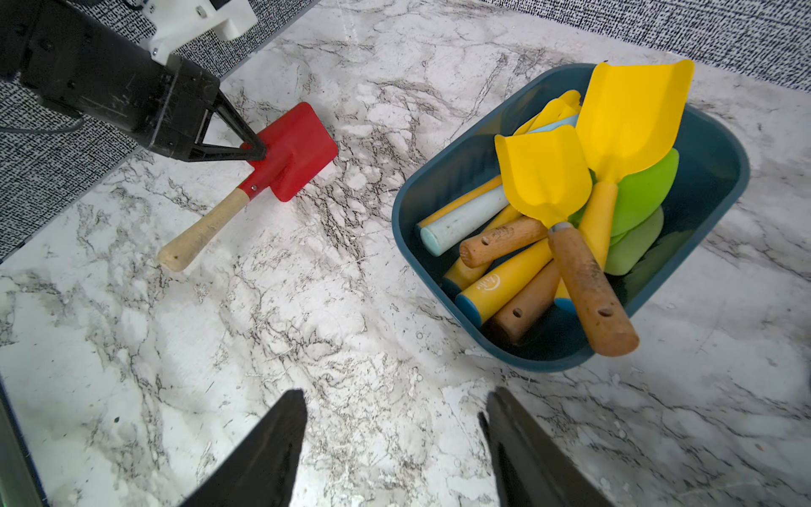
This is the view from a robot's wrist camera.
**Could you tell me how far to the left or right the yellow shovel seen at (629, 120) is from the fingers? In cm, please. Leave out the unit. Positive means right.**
19.4

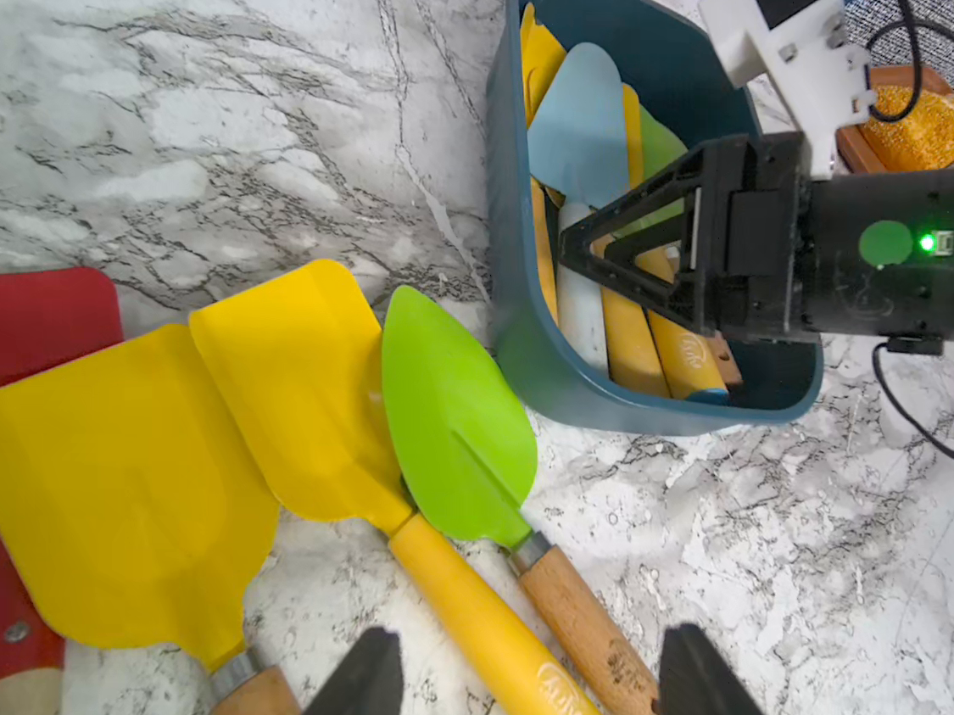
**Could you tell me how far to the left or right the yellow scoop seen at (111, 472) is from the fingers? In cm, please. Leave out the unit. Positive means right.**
-12.5

